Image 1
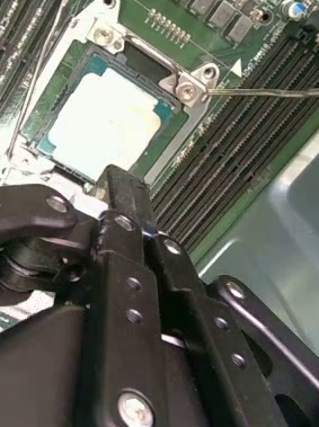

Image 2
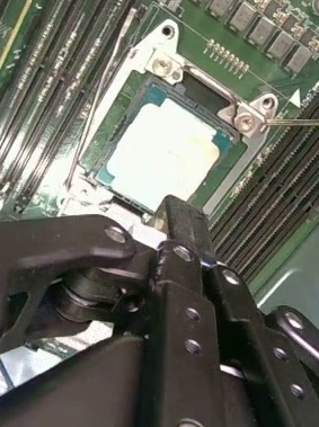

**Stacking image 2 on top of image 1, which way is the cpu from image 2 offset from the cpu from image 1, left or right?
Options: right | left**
right

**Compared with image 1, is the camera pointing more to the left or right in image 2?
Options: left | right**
left

